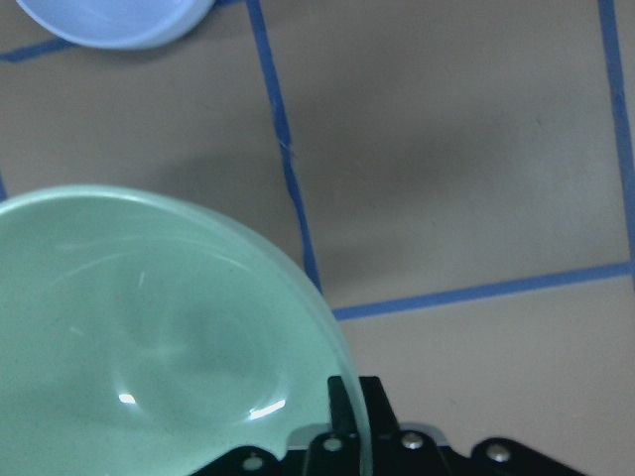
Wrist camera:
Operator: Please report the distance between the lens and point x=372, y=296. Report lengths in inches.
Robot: About 13.7 inches.
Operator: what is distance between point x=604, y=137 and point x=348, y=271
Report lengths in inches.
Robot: About 7.8 inches.
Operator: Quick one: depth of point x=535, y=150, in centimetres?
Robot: About 31.8 centimetres.
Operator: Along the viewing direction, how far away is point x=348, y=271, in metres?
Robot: About 0.347 metres.
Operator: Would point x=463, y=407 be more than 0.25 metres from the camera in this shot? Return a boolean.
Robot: True
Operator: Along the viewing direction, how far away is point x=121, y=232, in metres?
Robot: About 0.167 metres.
